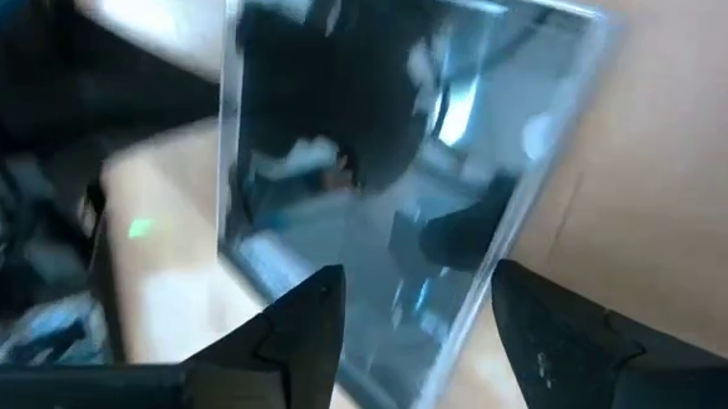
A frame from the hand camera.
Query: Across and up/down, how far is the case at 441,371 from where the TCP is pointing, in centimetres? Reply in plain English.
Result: Move 1 cm to the right and 3 cm down.
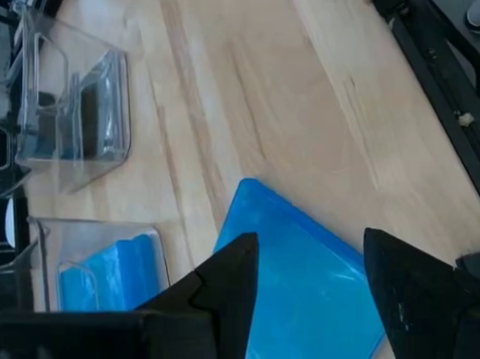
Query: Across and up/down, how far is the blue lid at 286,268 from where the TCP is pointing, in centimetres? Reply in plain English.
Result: Move 1 cm to the left and 7 cm down.
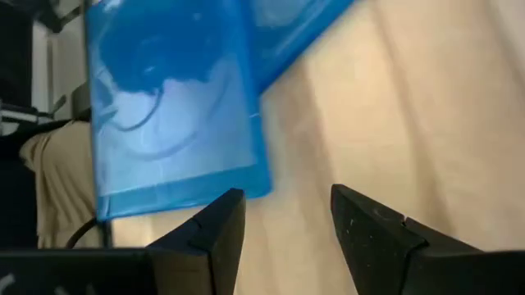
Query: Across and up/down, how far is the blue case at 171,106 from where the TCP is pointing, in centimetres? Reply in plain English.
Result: Move 7 cm to the left and 2 cm up.
